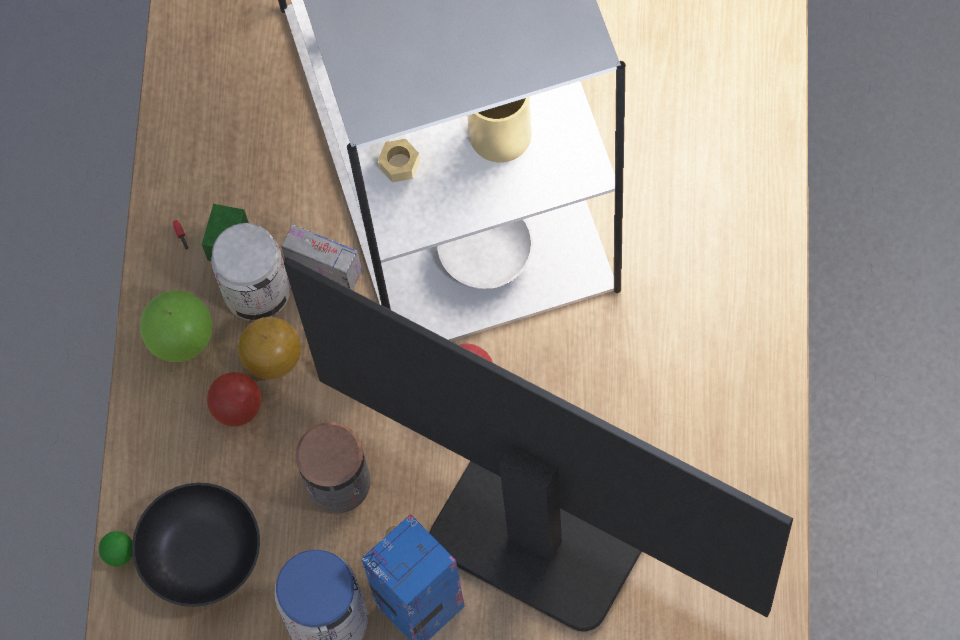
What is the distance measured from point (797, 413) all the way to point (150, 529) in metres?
0.744

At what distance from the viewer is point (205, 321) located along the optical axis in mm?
2896

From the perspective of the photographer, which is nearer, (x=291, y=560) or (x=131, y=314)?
(x=291, y=560)

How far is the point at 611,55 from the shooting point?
2.418 m

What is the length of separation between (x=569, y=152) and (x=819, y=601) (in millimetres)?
1175

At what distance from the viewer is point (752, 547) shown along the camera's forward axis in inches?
97.23

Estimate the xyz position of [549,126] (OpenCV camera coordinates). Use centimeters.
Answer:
(7.4, -20.7, 270.6)

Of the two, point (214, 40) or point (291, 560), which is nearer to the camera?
point (291, 560)

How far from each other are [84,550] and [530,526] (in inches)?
46.02

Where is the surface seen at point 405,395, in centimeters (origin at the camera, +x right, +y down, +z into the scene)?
(-7.8, 7.9, 264.9)

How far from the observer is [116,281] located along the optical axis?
3866mm

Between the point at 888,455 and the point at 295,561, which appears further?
the point at 888,455

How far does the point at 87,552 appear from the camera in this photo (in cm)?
371.1

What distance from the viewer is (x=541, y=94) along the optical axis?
272.0cm

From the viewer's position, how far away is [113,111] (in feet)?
13.027

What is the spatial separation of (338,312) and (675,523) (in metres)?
0.398

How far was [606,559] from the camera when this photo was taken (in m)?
2.821
